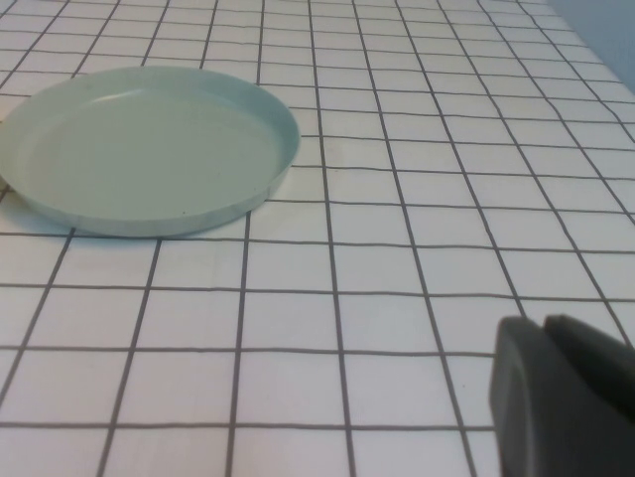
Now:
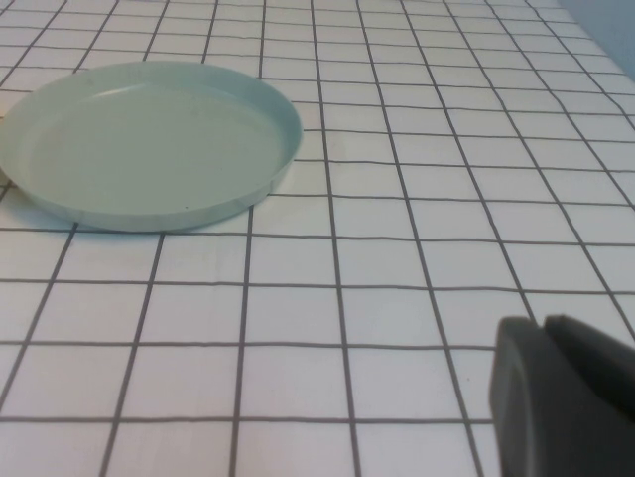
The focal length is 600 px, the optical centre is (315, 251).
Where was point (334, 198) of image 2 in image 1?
[331, 204]
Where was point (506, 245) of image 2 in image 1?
[502, 252]
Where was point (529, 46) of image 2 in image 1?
[525, 53]
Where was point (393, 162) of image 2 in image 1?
[390, 168]
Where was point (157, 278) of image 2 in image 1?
[154, 284]
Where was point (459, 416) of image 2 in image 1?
[455, 423]
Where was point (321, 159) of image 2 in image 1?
[319, 165]
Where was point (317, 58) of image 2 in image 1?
[315, 64]
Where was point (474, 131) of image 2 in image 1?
[471, 138]
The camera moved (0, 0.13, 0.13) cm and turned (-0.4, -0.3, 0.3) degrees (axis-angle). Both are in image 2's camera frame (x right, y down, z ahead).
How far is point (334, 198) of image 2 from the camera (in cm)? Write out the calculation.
Match in image 1: (331, 204)
Lens distortion: small
Without the rotation = (331, 204) rotated by (0.4, 0.3, -0.3) degrees = (334, 200)
Parallax in y = 200 - 198 = 2 px, too small to triangulate
Estimated depth ≈ 39.2 cm
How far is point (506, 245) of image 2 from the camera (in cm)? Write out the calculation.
Match in image 1: (502, 252)
Lens distortion: small
Without the rotation = (502, 252) rotated by (0.4, 0.3, -0.3) degrees = (505, 247)
Parallax in y = 247 - 245 = 2 px, too small to triangulate
Estimated depth ≈ 36.5 cm
